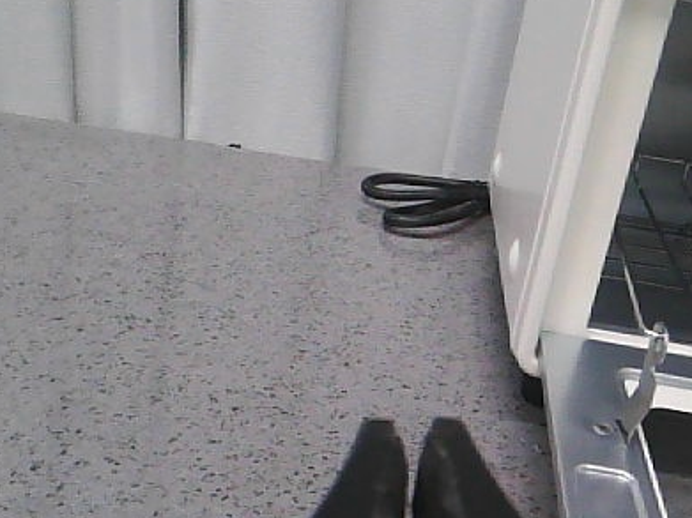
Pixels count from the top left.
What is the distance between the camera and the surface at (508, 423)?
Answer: 0.352m
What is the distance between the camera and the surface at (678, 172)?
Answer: 0.496m
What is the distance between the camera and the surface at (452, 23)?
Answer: 0.578m
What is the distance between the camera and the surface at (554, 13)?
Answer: 0.365m
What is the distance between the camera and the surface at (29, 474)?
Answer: 0.303m
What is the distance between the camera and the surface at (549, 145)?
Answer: 0.328m
